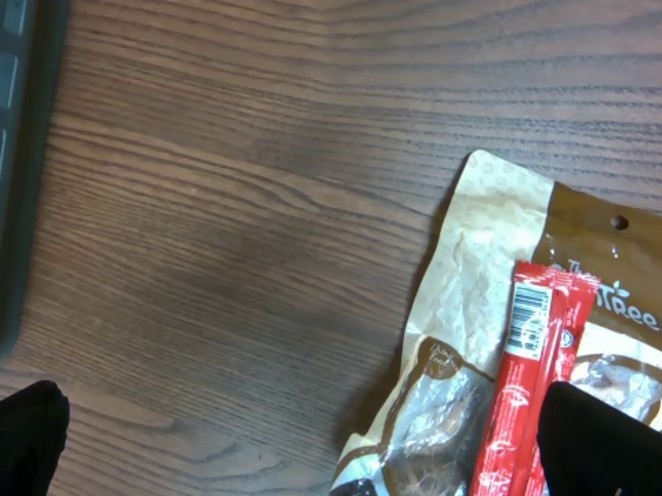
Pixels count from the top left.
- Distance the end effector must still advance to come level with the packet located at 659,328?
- That'd be 9.7 centimeters.
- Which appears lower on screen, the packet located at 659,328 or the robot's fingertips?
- The robot's fingertips are lower in the photo.
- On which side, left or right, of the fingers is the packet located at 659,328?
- Should be right.
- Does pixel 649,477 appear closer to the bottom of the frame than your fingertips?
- Yes.
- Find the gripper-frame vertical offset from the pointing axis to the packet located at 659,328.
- You'd move 5.0 centimeters down.
